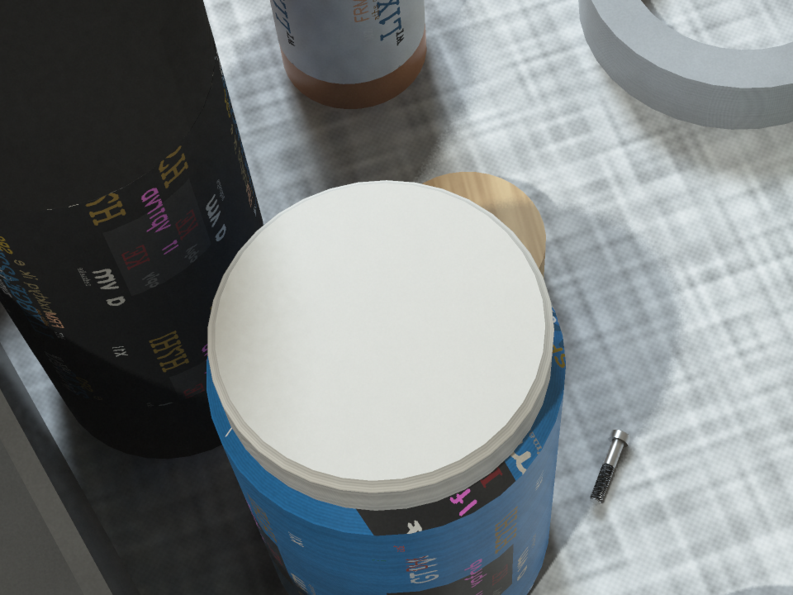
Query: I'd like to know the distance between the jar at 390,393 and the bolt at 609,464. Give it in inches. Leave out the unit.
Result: 5.7
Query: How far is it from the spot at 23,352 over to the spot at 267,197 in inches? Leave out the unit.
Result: 3.7
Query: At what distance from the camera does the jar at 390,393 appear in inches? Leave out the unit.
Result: 12.7
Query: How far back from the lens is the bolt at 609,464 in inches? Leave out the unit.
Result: 17.7
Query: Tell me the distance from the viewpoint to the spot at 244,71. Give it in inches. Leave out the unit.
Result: 20.9
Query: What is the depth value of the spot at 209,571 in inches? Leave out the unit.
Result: 17.6
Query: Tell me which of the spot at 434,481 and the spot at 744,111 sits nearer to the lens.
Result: spot at 434,481
